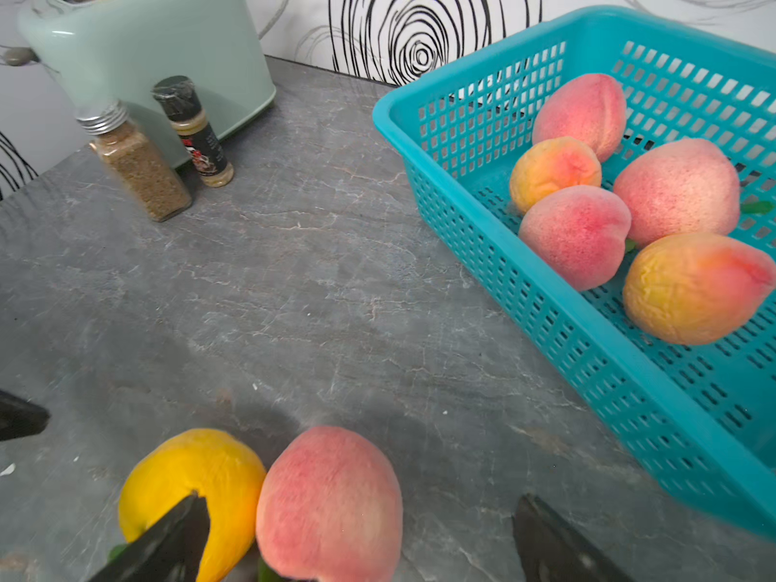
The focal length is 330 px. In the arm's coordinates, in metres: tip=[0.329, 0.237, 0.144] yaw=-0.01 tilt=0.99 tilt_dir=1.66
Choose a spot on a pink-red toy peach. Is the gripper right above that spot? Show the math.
Pink-red toy peach: pixel (328, 498)
Where the gripper would land: (386, 481)
Offset right in the image ≈ -0.026 m
Offset up in the image ≈ -0.007 m
Image right, in the arm's axes = (cos(yaw), sin(yaw)) = (cos(-0.01), sin(-0.01)) = (1.000, -0.010)
Image up, in the arm's axes = (-sin(yaw), cos(yaw)) = (0.010, 1.000)
Move = offset right × image right + offset up × image up = -0.026 × (1.000, -0.010) + (-0.007) × (0.010, 1.000) = (-0.026, -0.007) m
Goal = tip + move = (0.329, 0.237) + (-0.026, -0.007) = (0.303, 0.230) m
Length of the move = √((-0.026)² + (-0.007)²) = 0.027 m
Lined up (within 0.02 m)? 0.027 ≥ 0.02, so no
